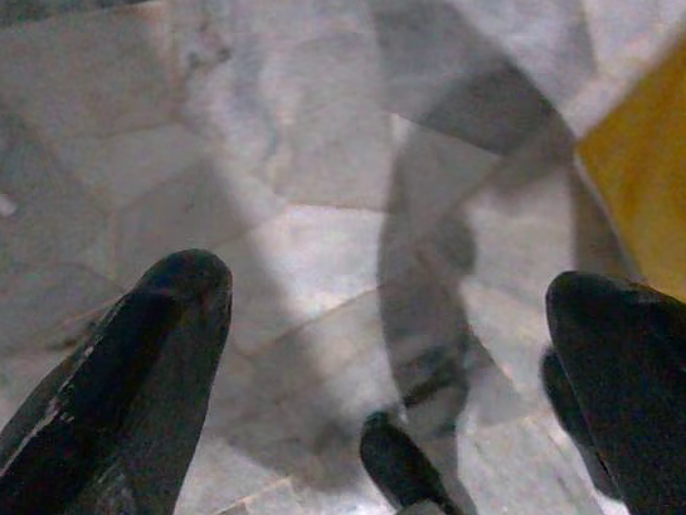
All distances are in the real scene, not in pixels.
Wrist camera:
> How far apart, point to point, are the spot at pixel <662, 485> and the spot at pixel <142, 56>?
A straight line from the spot at pixel <662, 485> to the spot at pixel <142, 56> would be 851 mm long.
> Estimate the camera's range to the spot at pixel <638, 471>.
The spot at pixel <638, 471> has a depth from the camera of 73 mm.
> What's the distance from my viewpoint to the spot at pixel <142, 56>?
The spot at pixel <142, 56> is at a depth of 770 mm.
> Estimate depth: the spot at pixel <387, 258>.
The spot at pixel <387, 258> has a depth from the camera of 672 mm.
> Does the spot at pixel <568, 185> lie farther from the camera than the spot at pixel <662, 485>? (yes/no)
Yes
> For this image, determine the depth of the spot at pixel <155, 388>.
The depth of the spot at pixel <155, 388> is 68 mm.
> In this picture, how far from the camera is the spot at pixel <628, 296>?
The spot at pixel <628, 296> appears at a camera distance of 79 mm.
